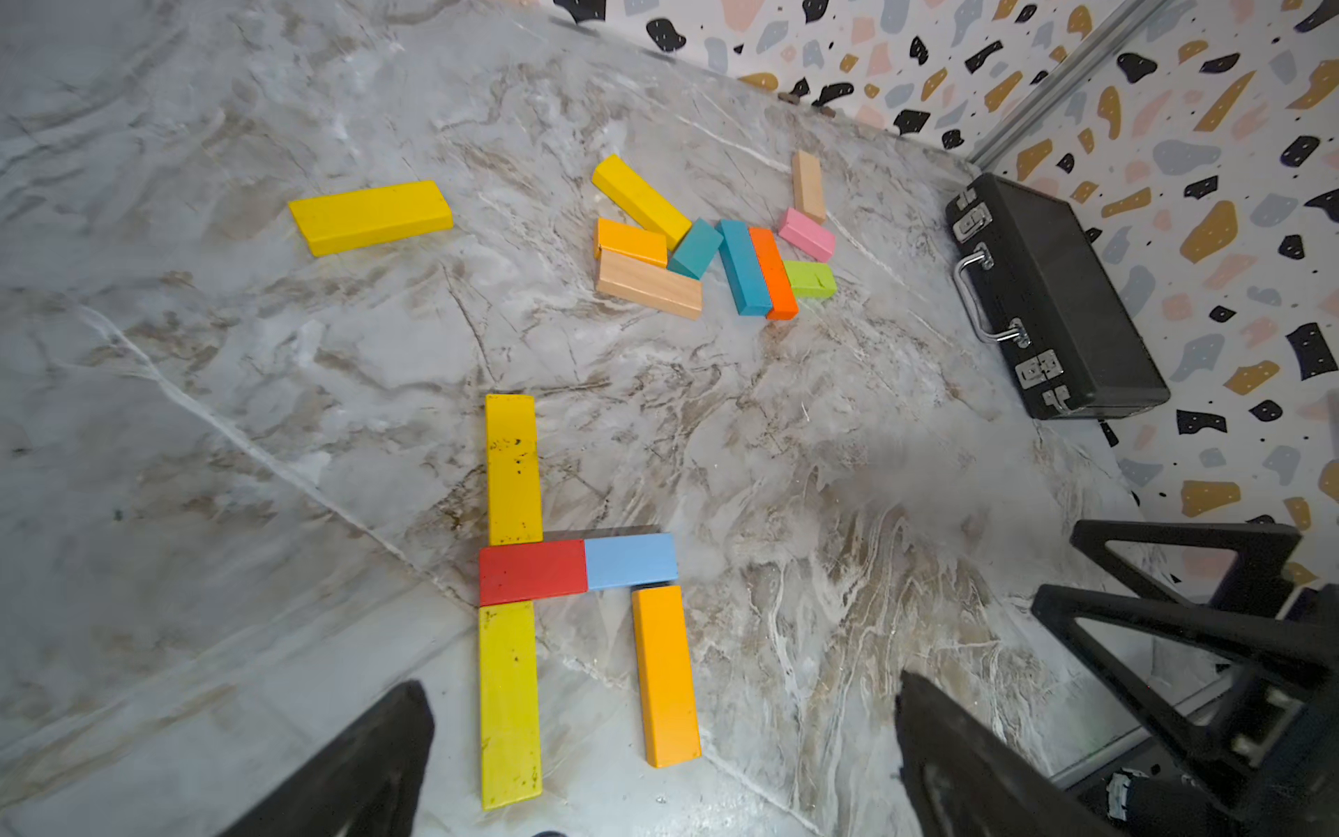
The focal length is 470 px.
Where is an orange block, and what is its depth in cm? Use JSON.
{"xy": [664, 674], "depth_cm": 27.8}
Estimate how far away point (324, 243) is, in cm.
29.0
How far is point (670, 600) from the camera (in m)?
0.29
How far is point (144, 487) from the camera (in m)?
0.23
